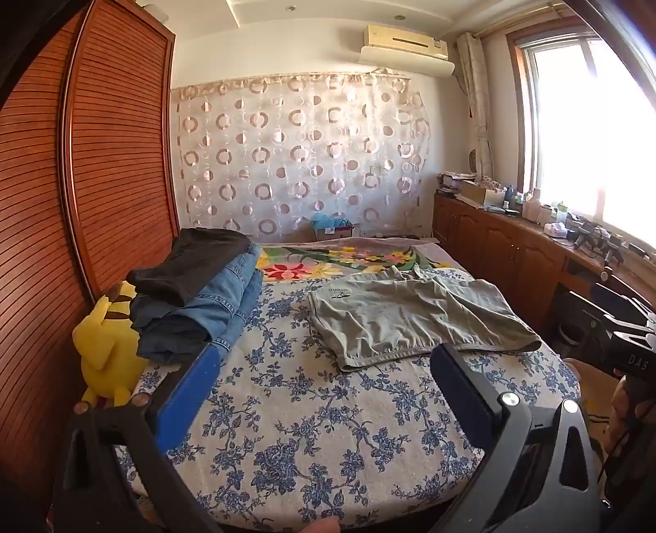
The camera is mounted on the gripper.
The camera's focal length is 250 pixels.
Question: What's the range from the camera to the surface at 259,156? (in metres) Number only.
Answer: 1.926

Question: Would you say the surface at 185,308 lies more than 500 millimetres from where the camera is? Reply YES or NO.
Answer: NO

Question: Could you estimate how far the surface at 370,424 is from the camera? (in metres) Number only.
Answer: 0.247

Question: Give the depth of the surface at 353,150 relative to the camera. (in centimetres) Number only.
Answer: 199.4

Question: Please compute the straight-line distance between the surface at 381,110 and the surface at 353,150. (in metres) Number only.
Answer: 0.463

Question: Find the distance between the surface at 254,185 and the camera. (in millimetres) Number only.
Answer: 2025

